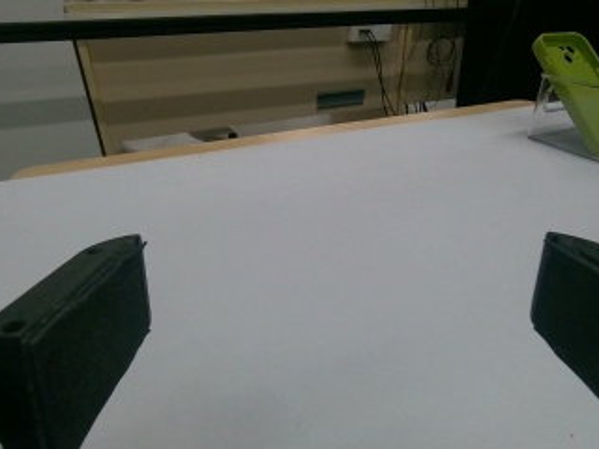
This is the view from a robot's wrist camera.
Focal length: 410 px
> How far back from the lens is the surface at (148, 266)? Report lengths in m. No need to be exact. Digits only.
0.27
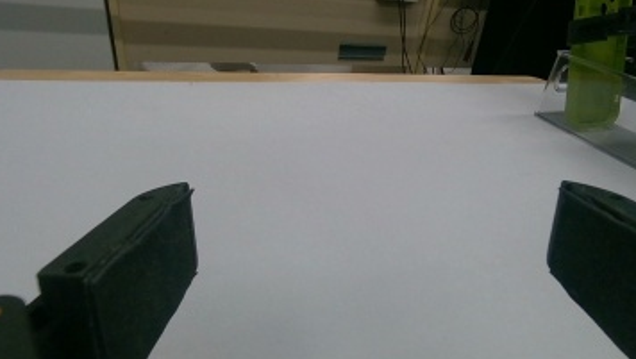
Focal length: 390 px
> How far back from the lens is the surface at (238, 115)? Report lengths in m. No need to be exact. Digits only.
0.34
